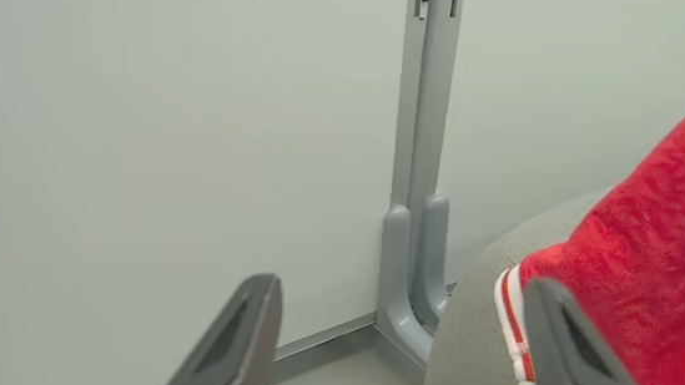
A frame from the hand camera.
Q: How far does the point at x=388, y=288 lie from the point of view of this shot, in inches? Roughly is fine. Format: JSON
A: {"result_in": 33}
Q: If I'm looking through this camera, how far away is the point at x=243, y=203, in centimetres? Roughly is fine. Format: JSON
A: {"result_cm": 69}
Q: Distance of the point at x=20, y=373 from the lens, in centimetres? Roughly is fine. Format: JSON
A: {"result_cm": 61}
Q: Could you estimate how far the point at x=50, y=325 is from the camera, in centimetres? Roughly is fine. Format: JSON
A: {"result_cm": 61}
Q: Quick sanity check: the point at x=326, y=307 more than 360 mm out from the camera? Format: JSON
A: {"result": true}
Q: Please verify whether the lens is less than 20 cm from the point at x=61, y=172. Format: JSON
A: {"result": false}
